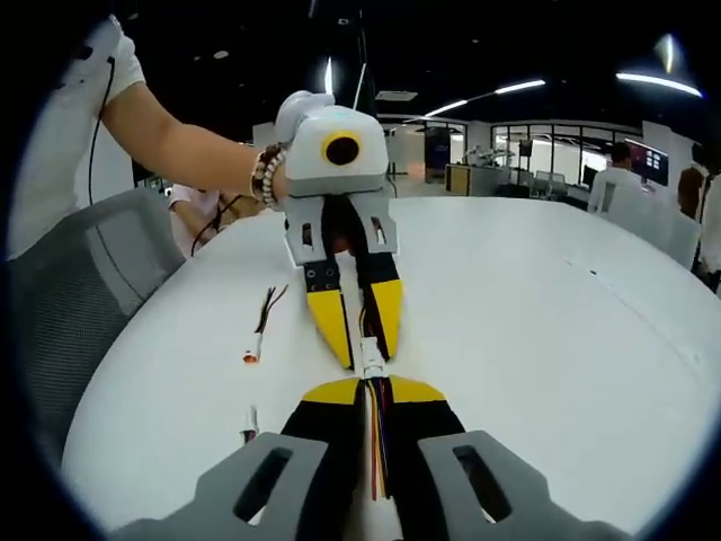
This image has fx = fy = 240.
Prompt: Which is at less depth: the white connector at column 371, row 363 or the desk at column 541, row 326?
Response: The white connector.

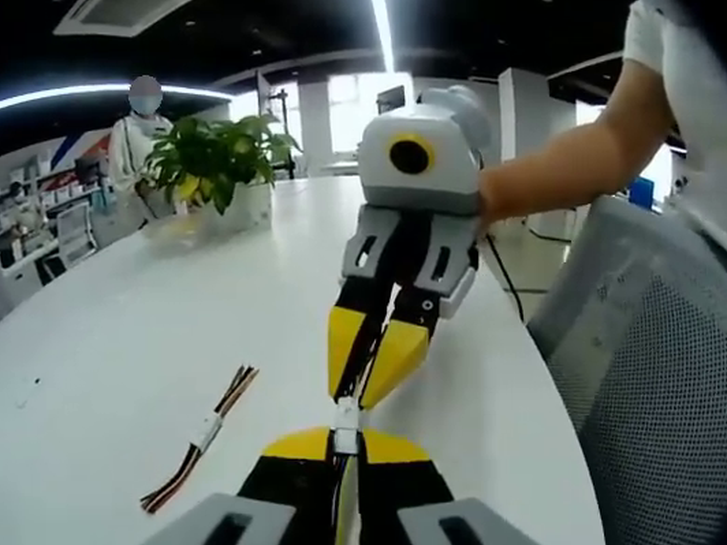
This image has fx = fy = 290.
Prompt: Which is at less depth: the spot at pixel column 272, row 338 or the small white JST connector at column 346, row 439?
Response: The small white JST connector at column 346, row 439.

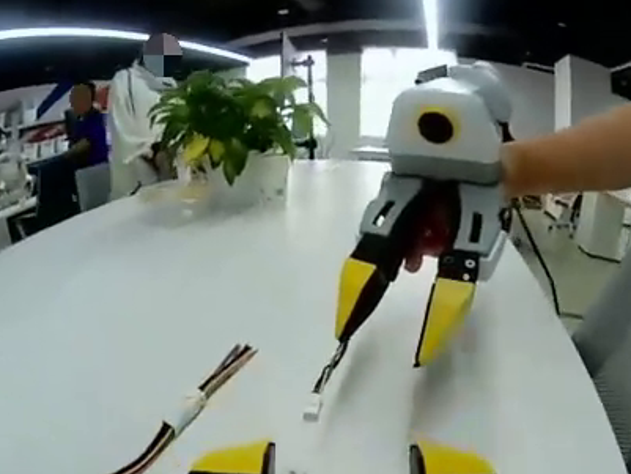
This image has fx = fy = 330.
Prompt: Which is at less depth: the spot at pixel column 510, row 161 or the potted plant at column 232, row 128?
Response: The spot at pixel column 510, row 161.

